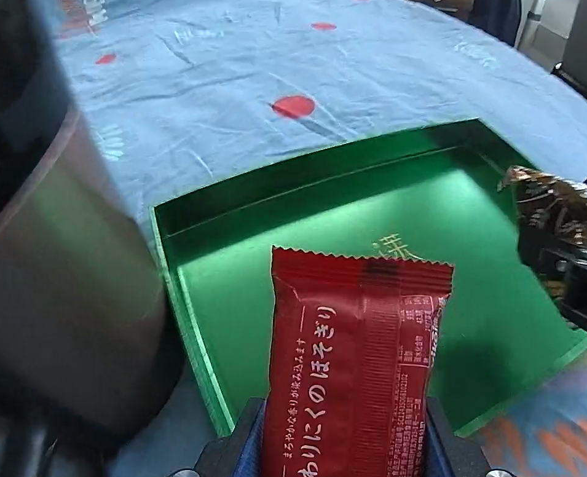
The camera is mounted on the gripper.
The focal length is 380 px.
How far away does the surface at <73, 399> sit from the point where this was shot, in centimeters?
13.7 centimeters
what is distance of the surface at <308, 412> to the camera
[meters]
0.090 meters
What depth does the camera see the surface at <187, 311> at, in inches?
9.0 inches
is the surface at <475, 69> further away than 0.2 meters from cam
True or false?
True
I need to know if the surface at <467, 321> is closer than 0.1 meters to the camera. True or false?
False
